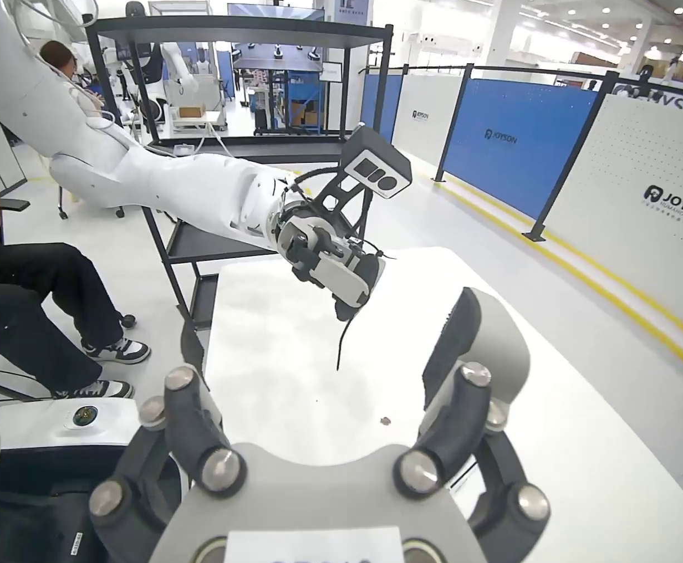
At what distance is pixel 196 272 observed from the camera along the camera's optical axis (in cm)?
105.3

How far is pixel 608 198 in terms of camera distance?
1.166 meters

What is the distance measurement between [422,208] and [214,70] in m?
2.173

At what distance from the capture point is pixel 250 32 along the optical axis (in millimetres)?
610

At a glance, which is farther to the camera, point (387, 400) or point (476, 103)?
point (476, 103)

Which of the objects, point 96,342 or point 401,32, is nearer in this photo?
point 96,342

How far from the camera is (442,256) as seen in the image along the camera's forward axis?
2.091 ft

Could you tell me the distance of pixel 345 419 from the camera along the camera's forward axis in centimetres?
36.5

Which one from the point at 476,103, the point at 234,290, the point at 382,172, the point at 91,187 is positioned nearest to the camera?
the point at 382,172

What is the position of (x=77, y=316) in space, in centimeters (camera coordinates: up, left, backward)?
(-9.7, 71.7, -70.4)

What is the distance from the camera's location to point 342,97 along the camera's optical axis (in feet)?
2.985

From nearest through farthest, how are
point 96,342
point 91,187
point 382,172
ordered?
point 382,172
point 91,187
point 96,342

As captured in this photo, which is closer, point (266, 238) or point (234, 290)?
point (266, 238)

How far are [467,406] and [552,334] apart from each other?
1.232 metres

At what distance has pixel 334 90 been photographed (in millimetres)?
2216

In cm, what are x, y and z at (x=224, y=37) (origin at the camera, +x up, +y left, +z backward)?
(64.8, 31.1, -64.9)

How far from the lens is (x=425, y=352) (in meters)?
0.455

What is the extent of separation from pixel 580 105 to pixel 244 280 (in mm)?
1712

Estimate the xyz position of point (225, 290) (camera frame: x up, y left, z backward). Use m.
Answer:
(-0.014, 0.209, -0.496)

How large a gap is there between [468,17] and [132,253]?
4.541m

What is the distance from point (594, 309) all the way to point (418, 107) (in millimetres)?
1738

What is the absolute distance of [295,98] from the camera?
221.9cm

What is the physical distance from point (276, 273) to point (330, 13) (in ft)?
8.188
